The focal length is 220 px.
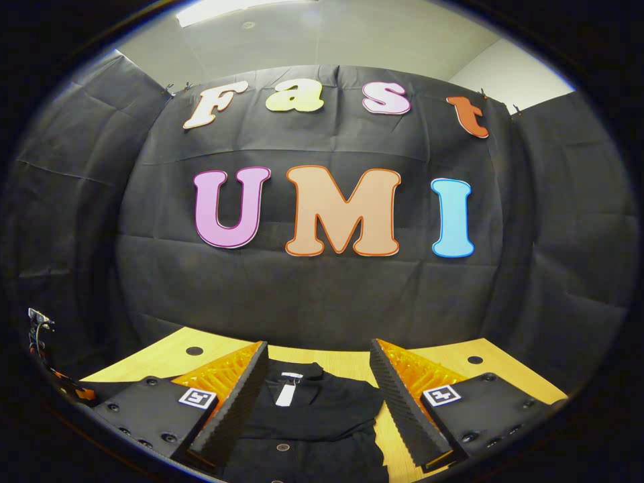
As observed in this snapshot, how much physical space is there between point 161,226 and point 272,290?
49.9 centimetres

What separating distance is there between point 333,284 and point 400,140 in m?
0.59

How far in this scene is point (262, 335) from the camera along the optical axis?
2.145ft

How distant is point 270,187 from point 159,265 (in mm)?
520

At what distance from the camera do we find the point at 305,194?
653mm

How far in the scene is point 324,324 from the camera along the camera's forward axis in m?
0.65

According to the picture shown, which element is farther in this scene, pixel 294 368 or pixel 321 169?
pixel 321 169

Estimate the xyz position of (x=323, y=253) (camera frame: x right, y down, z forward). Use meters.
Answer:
(0.004, 0.040, 0.651)

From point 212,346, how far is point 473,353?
2.851 feet

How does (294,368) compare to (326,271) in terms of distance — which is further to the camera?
(326,271)

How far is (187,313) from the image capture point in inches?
25.81

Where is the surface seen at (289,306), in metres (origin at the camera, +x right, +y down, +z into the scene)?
(-0.100, 0.228, 0.652)

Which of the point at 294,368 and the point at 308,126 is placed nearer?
the point at 294,368

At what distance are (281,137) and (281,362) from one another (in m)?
0.79

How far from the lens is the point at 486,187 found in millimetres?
634

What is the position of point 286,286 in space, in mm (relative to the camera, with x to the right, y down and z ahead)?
(-109, 154, 653)

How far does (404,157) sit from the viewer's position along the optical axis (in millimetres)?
648

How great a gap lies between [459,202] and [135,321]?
140.2 cm

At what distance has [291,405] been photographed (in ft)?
1.05

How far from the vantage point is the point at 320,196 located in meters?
0.65

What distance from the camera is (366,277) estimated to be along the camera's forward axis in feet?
2.12
